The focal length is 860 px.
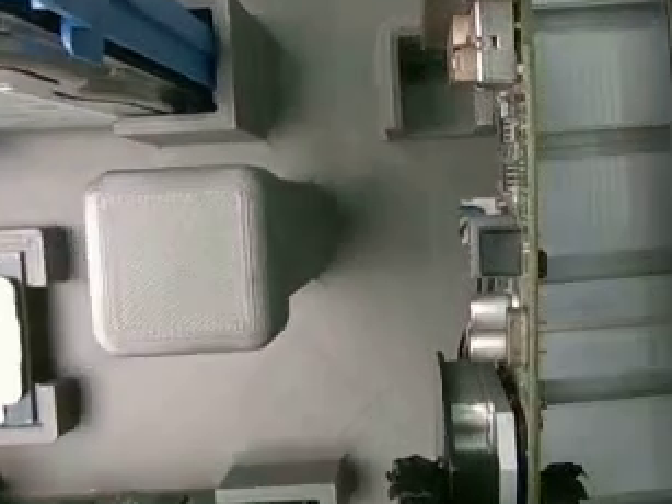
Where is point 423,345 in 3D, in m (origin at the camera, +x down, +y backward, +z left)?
(0.030, -0.276, -0.029)

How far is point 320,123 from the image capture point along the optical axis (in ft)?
0.899

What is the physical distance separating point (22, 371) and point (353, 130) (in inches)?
4.85

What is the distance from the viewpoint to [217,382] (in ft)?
0.922

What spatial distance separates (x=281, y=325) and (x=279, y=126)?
14.3 cm

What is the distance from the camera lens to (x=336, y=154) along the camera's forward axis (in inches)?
10.79

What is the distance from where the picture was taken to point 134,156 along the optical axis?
27.9 centimetres

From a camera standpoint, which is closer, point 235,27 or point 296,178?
point 235,27

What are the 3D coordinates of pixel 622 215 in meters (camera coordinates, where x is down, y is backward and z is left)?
(-0.012, -0.269, -0.092)

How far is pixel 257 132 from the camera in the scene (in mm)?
263

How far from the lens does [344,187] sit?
274mm

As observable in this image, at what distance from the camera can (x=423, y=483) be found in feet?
0.466

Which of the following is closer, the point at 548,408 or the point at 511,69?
the point at 511,69

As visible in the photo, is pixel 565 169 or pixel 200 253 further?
pixel 565 169

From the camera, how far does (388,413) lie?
0.278m

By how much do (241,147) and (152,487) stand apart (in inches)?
4.40

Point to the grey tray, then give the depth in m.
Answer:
[333,421], 0.279 m

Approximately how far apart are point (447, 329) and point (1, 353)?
13.5cm
